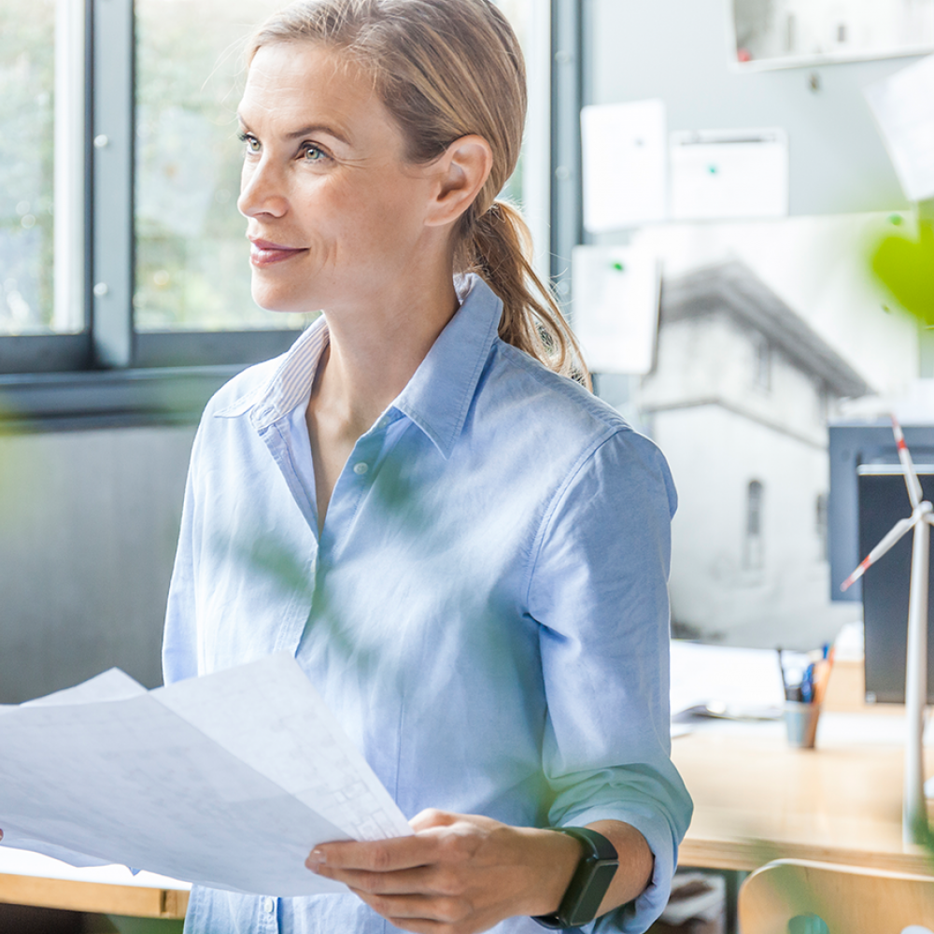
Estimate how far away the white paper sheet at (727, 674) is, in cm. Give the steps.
Edge pixels: (669, 679), (784, 687)
Physical size ≈ 18.9 cm
Apparent size = √((784 − 669)² + (687 − 679)²) = 115 px
Focal length ≈ 1530 px
Depth = focal length × physical size / apparent size = 1530 × 18.9 / 115 = 251.5 cm
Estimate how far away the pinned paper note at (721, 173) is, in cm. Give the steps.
Edge pixels: (670, 173), (787, 173)
Physical size ≈ 26.2 cm
Apparent size = 787 − 670 = 117 px
Depth = focal length × physical size / apparent size = 1530 × 26.2 / 117 = 342.6 cm
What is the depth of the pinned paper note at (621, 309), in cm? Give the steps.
Edge pixels: (615, 246), (615, 373)
Physical size ≈ 29.6 cm
Apparent size = 373 − 246 = 127 px
Depth = focal length × physical size / apparent size = 1530 × 29.6 / 127 = 356.6 cm
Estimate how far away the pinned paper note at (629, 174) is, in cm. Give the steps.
Edge pixels: (624, 102), (625, 229)
Physical size ≈ 29.2 cm
Apparent size = √((625 − 624)² + (229 − 102)²) = 127 px
Depth = focal length × physical size / apparent size = 1530 × 29.2 / 127 = 351.8 cm
